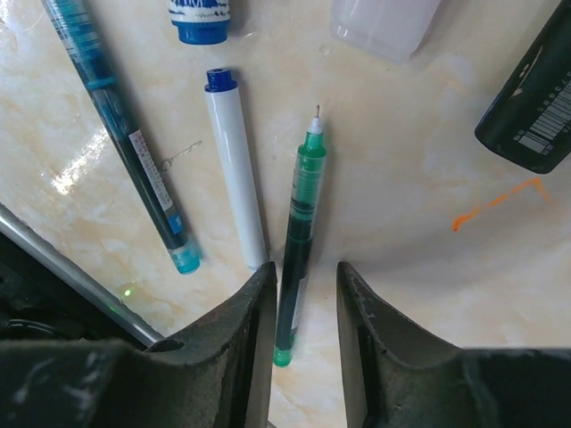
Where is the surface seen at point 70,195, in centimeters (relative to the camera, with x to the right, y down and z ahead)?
(-8.8, -0.8, 16.6)

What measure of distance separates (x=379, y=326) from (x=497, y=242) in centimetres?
6.7

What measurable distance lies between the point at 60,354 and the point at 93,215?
14.6 cm

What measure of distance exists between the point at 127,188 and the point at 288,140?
71 millimetres

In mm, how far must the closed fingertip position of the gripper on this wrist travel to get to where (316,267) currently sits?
5

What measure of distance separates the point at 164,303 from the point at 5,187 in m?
0.083

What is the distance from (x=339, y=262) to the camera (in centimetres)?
13.9

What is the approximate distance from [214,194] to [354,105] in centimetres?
6.2

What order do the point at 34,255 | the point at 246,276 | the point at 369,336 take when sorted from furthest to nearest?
the point at 34,255
the point at 246,276
the point at 369,336

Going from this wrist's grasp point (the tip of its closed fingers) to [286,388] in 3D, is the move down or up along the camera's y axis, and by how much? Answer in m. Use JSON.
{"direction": "down", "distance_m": 0.072}

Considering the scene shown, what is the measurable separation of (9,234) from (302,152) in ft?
0.501

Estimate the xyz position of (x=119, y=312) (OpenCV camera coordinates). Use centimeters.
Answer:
(-8.4, 5.0, 20.3)

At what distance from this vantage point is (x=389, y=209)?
0.129 metres

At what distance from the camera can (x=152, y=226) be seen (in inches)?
6.44

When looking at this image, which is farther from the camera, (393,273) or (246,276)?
(246,276)

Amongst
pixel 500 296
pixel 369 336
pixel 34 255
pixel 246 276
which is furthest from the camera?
pixel 34 255

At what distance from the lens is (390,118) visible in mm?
112

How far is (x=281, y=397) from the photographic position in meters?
0.212

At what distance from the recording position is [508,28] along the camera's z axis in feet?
0.299

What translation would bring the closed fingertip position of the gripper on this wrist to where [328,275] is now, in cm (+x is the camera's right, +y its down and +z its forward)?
(0.9, 0.3, 0.4)

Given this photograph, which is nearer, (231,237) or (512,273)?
(512,273)

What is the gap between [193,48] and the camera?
0.384 feet

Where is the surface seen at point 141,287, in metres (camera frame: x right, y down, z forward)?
(-0.068, 0.035, 0.188)

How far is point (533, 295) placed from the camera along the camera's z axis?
0.435 feet

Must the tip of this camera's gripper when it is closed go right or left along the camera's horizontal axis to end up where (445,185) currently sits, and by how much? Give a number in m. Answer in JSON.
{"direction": "right", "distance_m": 0.042}

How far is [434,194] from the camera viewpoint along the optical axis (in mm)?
121
